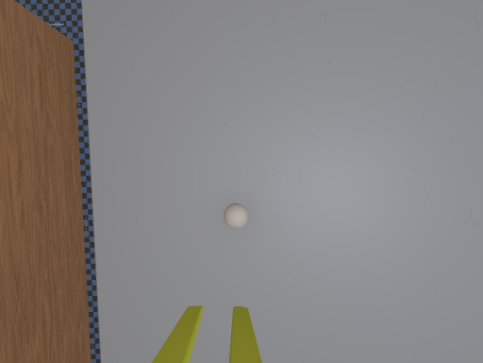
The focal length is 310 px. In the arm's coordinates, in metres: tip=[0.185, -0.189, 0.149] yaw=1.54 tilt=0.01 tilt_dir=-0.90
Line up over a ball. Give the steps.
Ball: pixel (236, 216)
Spot straight below the gripper: (235, 222)
Offset right in the picture ≈ 0.001 m
Offset up in the picture ≈ 0.006 m
Picture right, in the arm's axes = (cos(yaw), sin(yaw)) = (cos(1.54), sin(1.54)) = (0.031, 1.000)
Picture up, in the arm's axes = (-sin(yaw), cos(yaw)) = (-1.000, 0.031)
Move = offset right * picture right + offset up * picture up = 0.001 * (0.031, 1.000) + 0.006 * (-1.000, 0.031) = (-0.006, 0.001) m
Target = tip + move = (0.185, -0.189) + (-0.006, 0.001) = (0.179, -0.188) m
Length of the move = sqrt((-0.006)^2 + 0.001^2) = 0.006 m
Lined up before moving (within 0.02 m)? 0.006 < 0.02, so yes
